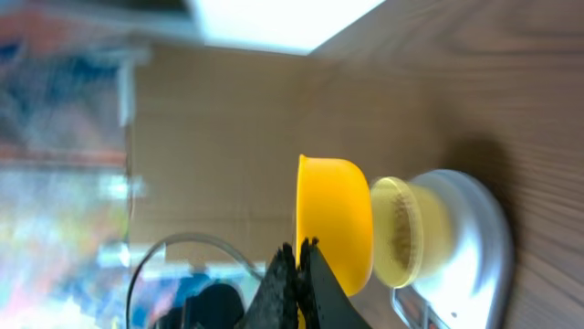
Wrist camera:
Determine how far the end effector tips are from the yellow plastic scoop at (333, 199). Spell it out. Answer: three centimetres
